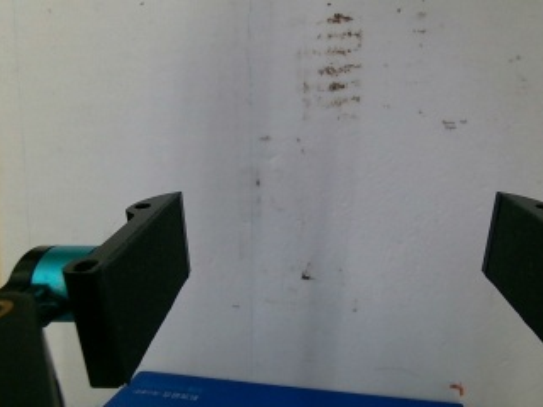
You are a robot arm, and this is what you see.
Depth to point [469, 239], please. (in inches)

9.6

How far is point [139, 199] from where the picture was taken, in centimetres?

28.5

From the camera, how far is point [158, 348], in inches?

11.6

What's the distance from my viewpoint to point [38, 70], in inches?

11.5

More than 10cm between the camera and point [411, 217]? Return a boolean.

true

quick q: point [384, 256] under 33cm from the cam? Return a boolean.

true

